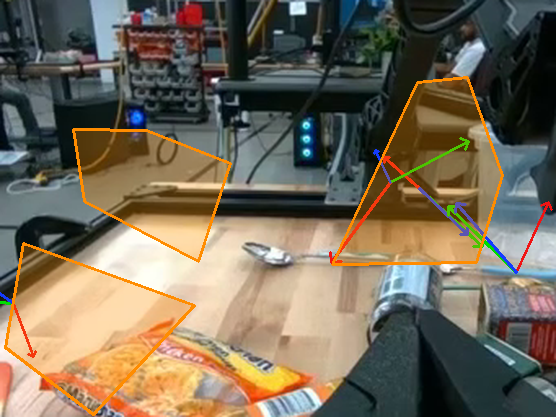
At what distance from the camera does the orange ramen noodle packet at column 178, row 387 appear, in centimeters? 33.5 cm
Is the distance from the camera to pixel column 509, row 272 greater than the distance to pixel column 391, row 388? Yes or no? yes
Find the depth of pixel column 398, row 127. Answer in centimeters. 66.7 cm
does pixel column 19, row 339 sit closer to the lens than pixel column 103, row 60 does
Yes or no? yes
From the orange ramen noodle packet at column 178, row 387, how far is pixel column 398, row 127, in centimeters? 45.0 cm
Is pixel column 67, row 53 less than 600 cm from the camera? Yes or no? yes
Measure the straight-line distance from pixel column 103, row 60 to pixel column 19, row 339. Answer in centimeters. 497.6 cm
